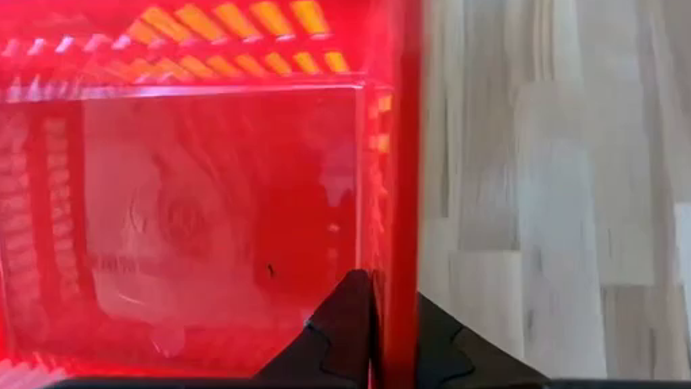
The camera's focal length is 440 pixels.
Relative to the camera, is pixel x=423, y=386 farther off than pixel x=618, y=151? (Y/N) N.
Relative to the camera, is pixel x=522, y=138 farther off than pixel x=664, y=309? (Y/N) Y.
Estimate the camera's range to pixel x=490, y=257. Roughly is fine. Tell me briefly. About 28 cm.
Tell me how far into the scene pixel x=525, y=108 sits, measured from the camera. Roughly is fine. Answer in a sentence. That's 31 cm.
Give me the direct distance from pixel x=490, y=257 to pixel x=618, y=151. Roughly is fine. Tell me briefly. 11 cm or so.
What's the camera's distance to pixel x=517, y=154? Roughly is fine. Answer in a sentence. The camera is 30 cm from pixel x=517, y=154.
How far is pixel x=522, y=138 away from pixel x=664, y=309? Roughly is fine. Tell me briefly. Best guess: 13 cm.
